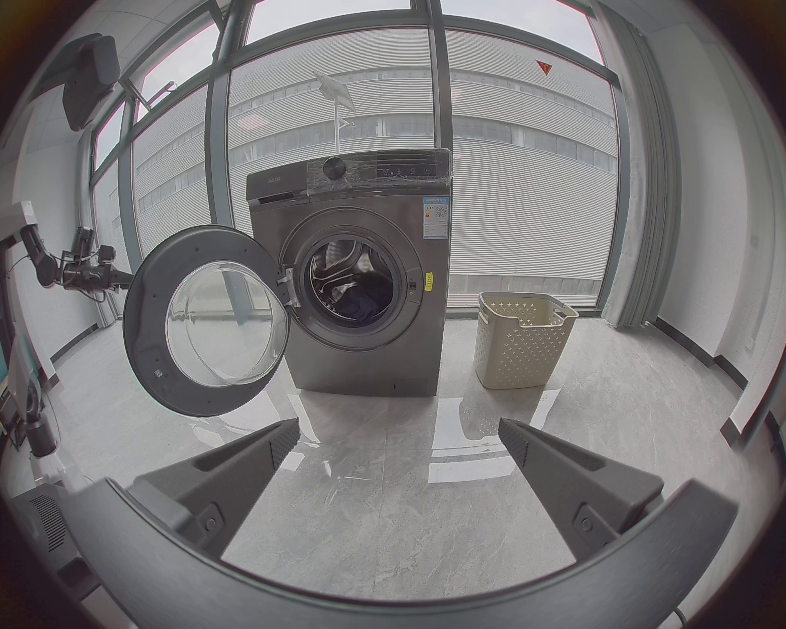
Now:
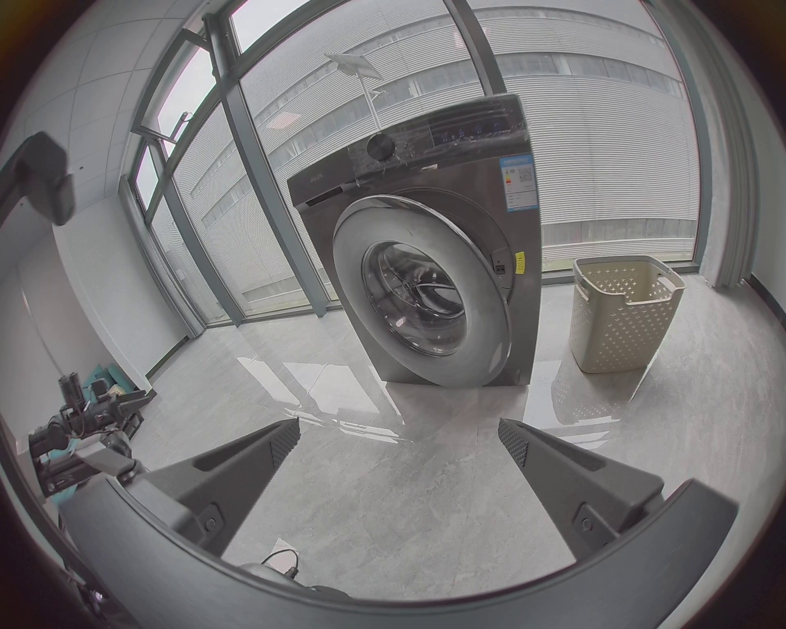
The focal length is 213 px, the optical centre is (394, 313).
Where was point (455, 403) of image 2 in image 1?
[367, 412]
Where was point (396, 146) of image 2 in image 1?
[347, 171]
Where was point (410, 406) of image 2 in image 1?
[323, 412]
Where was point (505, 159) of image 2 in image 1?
[428, 197]
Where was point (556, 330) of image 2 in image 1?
[463, 354]
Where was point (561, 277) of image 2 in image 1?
[471, 312]
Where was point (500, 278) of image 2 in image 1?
[411, 293]
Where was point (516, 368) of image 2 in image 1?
[423, 379]
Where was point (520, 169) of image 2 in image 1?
[438, 207]
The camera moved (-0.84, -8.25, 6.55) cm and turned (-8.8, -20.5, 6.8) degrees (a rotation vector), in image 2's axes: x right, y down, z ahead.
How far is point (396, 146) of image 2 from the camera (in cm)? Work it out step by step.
In image 1: (347, 171)
Lens distortion: too large to triangulate
Depth by eye ≈ 36.7 cm
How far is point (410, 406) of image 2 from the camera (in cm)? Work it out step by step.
In image 1: (323, 412)
Lens distortion: too large to triangulate
Depth by eye ≈ 77.3 cm
